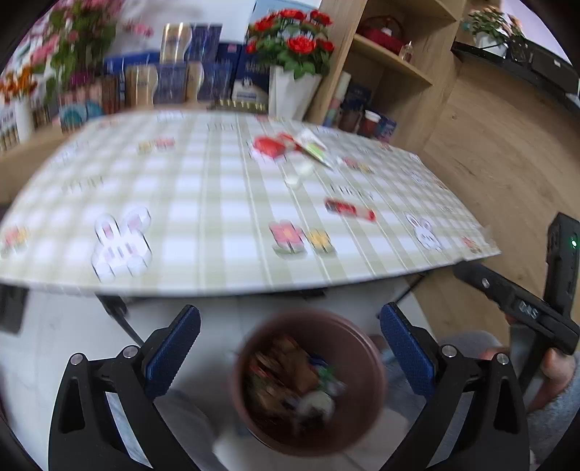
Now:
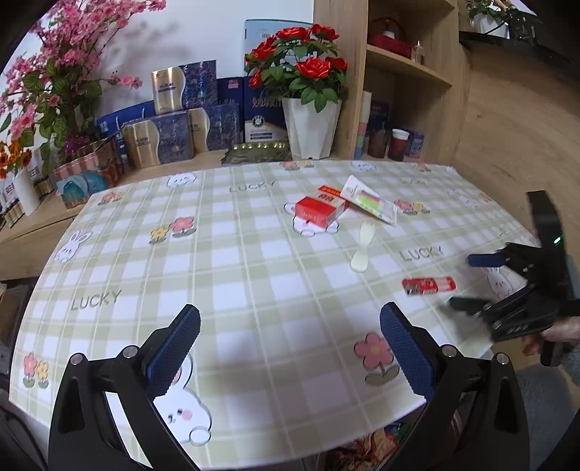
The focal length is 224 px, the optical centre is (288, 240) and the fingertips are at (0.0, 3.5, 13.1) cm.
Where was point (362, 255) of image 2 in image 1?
[294, 175]
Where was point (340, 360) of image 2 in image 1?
[257, 232]
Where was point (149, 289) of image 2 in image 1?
[129, 178]
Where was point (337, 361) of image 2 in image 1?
[255, 232]
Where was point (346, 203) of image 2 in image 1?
[296, 147]
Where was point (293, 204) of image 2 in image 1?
[253, 140]
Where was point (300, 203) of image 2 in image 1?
[259, 139]
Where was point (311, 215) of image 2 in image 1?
[264, 148]
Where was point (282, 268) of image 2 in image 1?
[232, 175]
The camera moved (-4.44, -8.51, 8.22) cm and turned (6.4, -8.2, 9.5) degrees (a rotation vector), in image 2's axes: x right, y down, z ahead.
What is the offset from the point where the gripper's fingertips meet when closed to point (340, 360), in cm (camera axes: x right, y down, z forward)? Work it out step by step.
Match in image 1: (257, 232)
Lens distortion: too large to triangulate
Estimated depth ≈ 17.8 cm
Right of the camera ≈ 4.7 cm
Down from the camera ≈ 10.9 cm
Offset = (right, down, depth) − fingertips = (4.7, 10.9, 17.8) − (0.0, 3.5, 13.1) = (4.7, 7.4, 4.7) cm
Between the fingers? no
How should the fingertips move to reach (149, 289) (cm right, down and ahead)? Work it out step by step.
Match in image 1: (129, 178)
Lens distortion: too large to triangulate
Estimated depth ≈ 22.5 cm
Right of the camera ≈ -16.6 cm
Down from the camera ≈ 5.8 cm
Offset = (right, down, depth) − fingertips = (-16.6, 5.8, 22.5) − (0.0, 3.5, 13.1) = (-16.6, 2.3, 9.4) cm
Between the fingers? no
